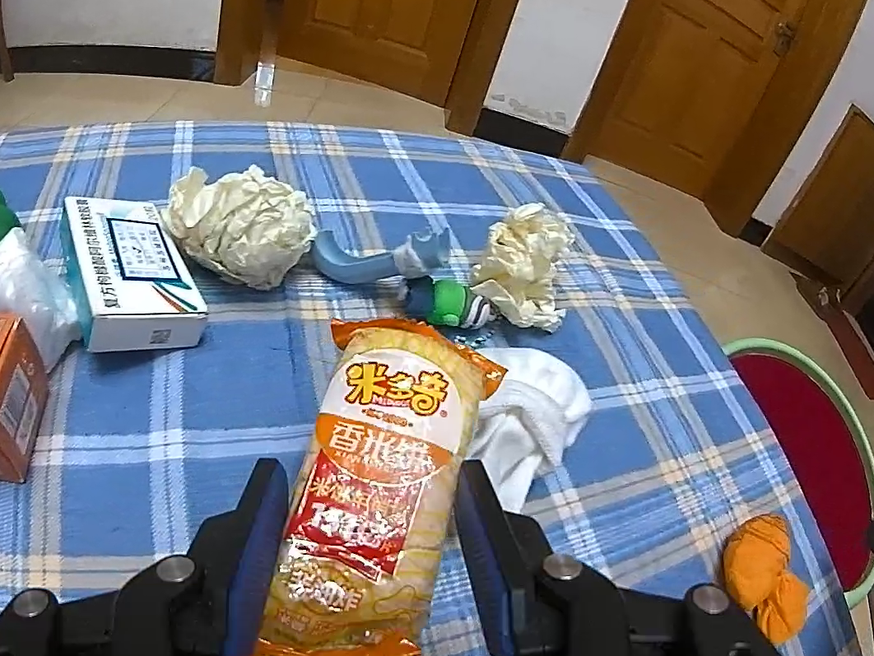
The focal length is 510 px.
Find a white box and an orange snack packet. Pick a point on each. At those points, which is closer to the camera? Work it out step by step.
White box: pixel (137, 294), depth ≈ 17.9 cm
Orange snack packet: pixel (397, 416), depth ≈ 11.8 cm
Comparison: 11.8 < 17.9
Closer: orange snack packet
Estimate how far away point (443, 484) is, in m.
0.113
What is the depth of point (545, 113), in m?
1.617
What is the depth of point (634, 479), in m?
0.203
